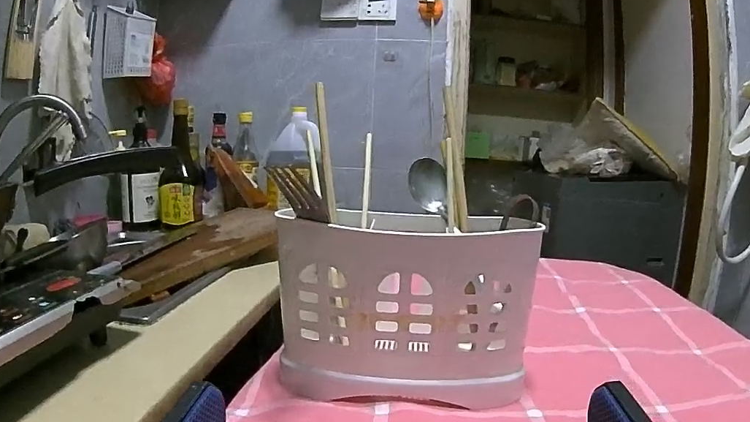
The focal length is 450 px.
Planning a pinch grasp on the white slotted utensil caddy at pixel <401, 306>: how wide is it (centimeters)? 17.4 centimeters
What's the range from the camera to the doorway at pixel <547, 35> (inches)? 81.3 inches
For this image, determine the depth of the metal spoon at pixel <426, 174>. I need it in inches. 13.7 inches
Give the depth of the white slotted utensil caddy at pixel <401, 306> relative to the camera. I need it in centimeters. 28.7 centimeters
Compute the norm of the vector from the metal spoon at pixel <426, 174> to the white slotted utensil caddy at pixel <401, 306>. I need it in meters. 0.117 meters
